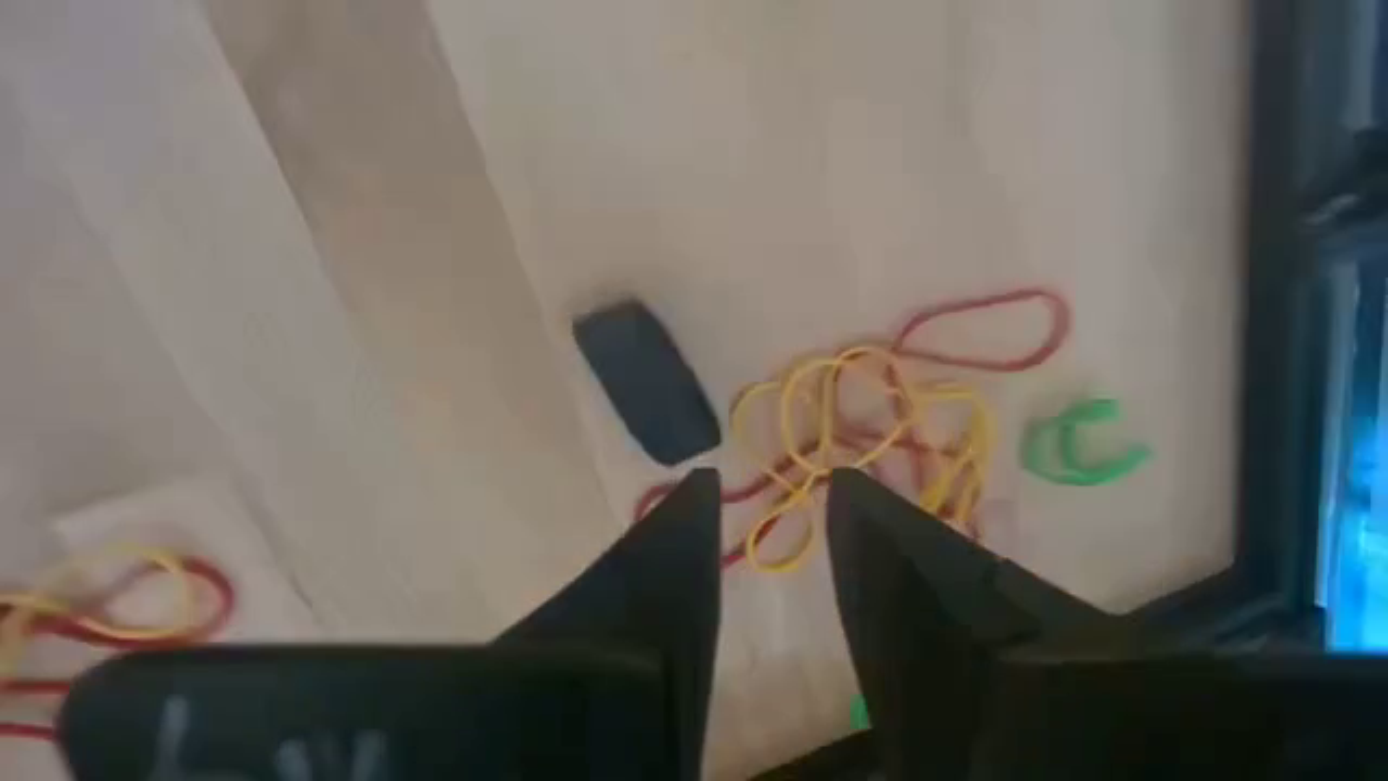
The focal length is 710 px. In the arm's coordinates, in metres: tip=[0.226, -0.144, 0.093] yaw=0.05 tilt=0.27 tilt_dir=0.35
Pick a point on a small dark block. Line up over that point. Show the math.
Small dark block: pixel (647, 380)
Spot straight below the gripper: (638, 357)
Error right in the image: about 0.002 m
Error up in the image: about -0.007 m
Image right, in the arm's axes = (cos(yaw), sin(yaw)) = (cos(0.05), sin(0.05)) = (0.999, 0.050)
Image up, in the arm's axes = (-sin(yaw), cos(yaw)) = (-0.050, 0.999)
Move = error right * image right + error up * image up = 0.002 * (0.999, 0.050) + (-0.007) * (-0.050, 0.999) = (0.002, -0.007) m
Goal = tip + move = (0.226, -0.144) + (0.002, -0.007) = (0.228, -0.151) m
Length of the move = sqrt(0.002^2 + (-0.007)^2) = 0.007 m
Lined up already (within 0.02 m)? 0.007 < 0.02, so yes
